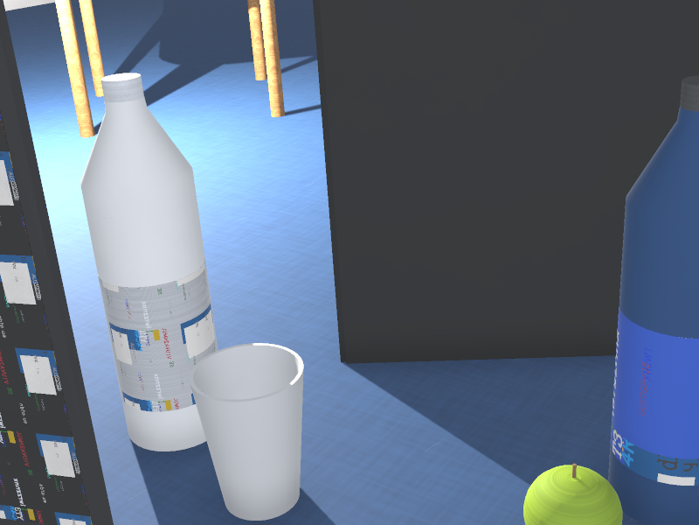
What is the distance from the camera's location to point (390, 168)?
798mm

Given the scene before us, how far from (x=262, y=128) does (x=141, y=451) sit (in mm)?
1061

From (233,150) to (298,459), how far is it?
1.008 m

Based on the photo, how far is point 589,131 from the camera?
0.776 metres

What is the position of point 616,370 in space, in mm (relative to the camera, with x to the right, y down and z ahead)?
(190, 77, 635)

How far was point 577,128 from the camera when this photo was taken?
0.775 meters

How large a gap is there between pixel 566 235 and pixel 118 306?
1.315 ft

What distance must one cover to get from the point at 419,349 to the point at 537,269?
5.45 inches

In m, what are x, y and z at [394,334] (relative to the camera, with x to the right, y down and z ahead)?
(0.044, 0.070, 0.865)

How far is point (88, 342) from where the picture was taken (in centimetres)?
95.7

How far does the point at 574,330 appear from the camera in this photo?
0.854 m

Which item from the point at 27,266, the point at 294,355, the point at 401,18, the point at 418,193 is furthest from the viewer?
the point at 418,193

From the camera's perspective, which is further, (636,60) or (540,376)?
(540,376)

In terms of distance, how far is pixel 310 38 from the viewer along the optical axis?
266.3 centimetres

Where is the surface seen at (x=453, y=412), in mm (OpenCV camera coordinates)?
(92, 133, 790)

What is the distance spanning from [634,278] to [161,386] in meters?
0.386

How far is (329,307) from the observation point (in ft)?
3.273

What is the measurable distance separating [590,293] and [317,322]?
29.3 centimetres

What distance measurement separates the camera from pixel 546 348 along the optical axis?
2.831 feet

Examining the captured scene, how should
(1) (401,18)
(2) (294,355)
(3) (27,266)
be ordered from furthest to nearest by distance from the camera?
(1) (401,18) > (2) (294,355) > (3) (27,266)

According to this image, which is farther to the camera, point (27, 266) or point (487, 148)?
point (487, 148)

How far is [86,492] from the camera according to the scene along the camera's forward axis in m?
0.528
